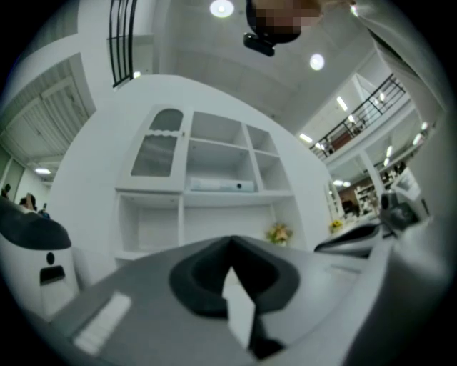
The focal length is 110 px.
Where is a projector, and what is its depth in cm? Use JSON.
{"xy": [220, 186], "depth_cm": 49.8}
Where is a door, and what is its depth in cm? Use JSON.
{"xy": [158, 146], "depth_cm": 47.1}
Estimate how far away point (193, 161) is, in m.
0.740
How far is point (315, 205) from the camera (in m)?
1.177
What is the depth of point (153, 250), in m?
0.457
